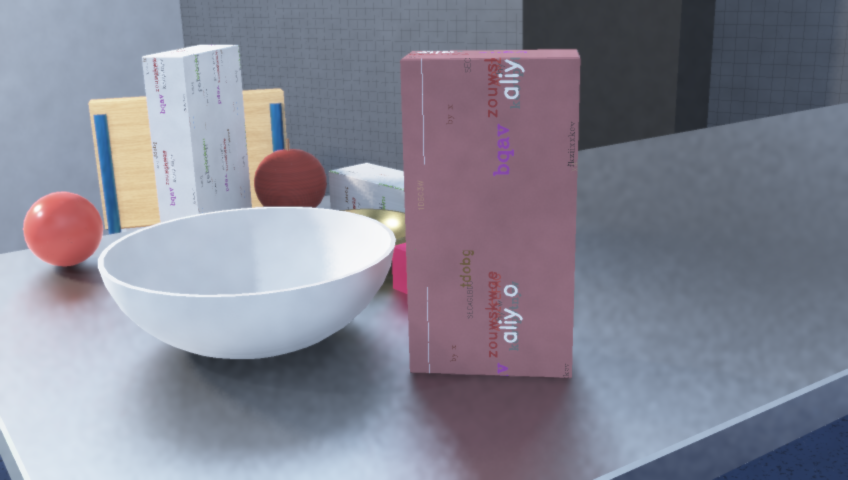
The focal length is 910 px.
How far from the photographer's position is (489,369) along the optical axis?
504 mm

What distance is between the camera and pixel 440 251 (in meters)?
0.487

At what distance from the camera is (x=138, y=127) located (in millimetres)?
2017

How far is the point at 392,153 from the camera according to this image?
3.572m

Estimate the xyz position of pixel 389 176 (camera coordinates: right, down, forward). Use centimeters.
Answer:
(-3.0, -5.6, 80.0)

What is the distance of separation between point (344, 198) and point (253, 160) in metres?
1.334

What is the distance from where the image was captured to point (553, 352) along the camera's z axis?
1.629 feet

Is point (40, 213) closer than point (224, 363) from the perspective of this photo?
No

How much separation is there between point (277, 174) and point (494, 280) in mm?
355

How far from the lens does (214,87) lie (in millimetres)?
741

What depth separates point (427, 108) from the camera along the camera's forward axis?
0.465 metres

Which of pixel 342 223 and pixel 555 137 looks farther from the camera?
pixel 342 223

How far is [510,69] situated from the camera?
1.490 ft

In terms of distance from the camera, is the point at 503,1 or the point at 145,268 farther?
the point at 503,1

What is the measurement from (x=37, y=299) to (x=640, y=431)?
1.395ft

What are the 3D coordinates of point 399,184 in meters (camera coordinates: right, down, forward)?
(-0.021, -0.047, 0.772)

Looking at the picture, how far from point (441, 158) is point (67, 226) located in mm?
343

